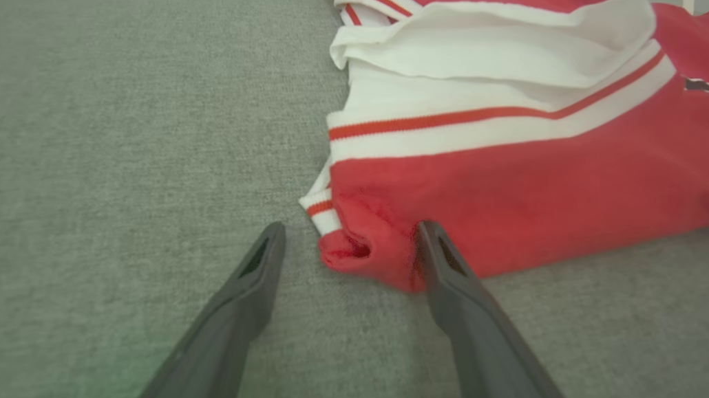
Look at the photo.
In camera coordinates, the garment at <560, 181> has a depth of 5 in.
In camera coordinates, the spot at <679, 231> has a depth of 5 in.
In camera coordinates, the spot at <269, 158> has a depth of 5 in.
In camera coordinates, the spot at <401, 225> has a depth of 4 in.
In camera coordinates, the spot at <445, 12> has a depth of 6 in.
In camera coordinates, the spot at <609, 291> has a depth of 5 in.
